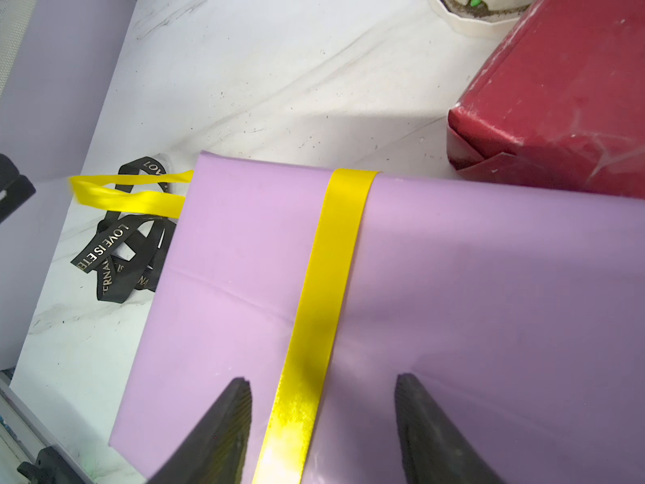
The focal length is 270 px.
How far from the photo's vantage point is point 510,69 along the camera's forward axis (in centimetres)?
15.8

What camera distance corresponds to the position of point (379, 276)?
0.356 ft

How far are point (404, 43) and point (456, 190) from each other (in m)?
0.240

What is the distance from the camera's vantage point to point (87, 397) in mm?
363

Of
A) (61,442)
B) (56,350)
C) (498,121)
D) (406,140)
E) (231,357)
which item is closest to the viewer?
(231,357)

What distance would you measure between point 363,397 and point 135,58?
624 mm

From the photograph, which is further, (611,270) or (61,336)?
(61,336)

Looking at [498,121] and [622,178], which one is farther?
[498,121]

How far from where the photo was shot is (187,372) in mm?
136

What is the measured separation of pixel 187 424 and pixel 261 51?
385 millimetres

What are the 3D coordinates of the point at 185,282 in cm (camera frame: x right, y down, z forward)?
(-7.5, 2.1, 14.7)

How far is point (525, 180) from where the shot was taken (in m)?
0.162

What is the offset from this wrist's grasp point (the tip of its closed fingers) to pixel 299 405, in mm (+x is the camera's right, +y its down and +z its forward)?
(-9, 12, 13)

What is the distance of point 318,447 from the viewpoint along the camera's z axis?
105mm

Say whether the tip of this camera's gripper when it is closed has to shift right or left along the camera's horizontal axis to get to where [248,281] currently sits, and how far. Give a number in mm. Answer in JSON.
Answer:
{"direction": "left", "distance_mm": 35}

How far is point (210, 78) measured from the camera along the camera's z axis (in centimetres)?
38.3

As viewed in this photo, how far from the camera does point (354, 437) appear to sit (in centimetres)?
10.2

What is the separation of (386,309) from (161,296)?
12.4cm

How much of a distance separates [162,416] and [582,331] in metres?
0.179

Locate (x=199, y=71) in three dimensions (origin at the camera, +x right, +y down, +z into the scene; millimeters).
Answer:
(-183, -236, 396)

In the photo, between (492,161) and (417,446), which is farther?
(492,161)

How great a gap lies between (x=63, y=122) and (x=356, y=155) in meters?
0.550

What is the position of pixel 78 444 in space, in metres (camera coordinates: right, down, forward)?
(-0.319, 0.246, 0.353)

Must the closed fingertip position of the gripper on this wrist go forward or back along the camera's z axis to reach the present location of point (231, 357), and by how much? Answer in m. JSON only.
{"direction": "forward", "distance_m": 0.031}

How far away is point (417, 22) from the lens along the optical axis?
27.1 centimetres

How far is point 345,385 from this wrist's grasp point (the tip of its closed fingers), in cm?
1.4

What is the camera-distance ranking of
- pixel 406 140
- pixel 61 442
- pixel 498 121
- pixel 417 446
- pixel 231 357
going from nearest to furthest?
pixel 417 446 → pixel 231 357 → pixel 498 121 → pixel 406 140 → pixel 61 442
